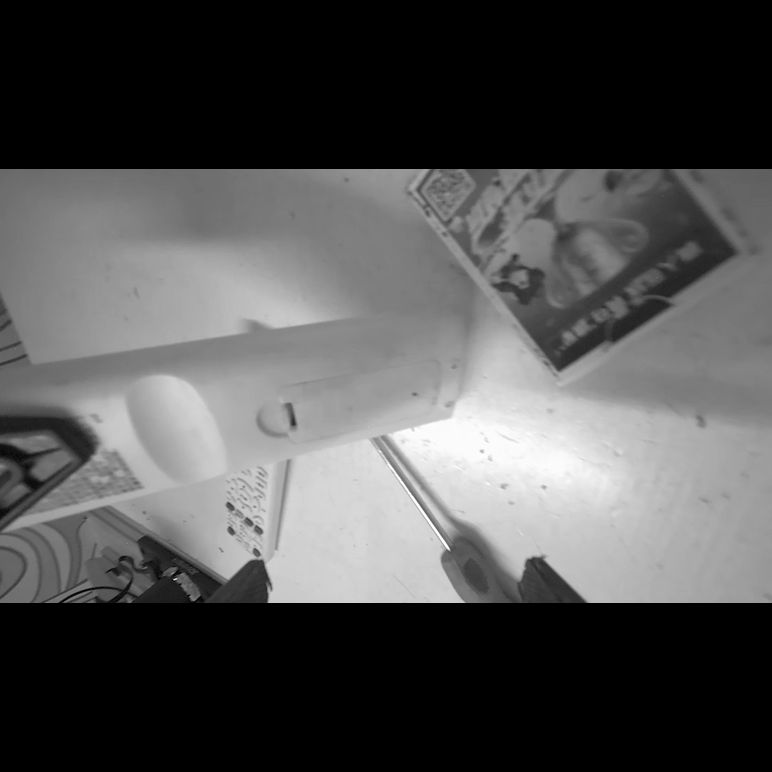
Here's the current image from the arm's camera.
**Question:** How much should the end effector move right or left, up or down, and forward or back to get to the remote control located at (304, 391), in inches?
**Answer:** 1.2 in left, 1.6 in up, 1.4 in forward

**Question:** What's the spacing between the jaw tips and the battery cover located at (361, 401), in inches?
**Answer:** 2.2 in

